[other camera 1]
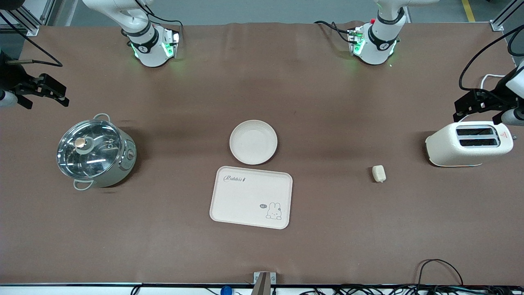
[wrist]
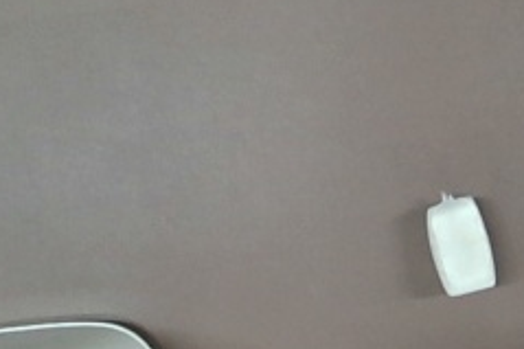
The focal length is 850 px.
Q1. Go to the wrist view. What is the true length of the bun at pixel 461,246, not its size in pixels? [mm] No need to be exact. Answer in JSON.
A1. {"result_mm": 69}

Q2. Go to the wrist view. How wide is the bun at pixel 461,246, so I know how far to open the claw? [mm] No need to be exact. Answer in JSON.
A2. {"result_mm": 40}

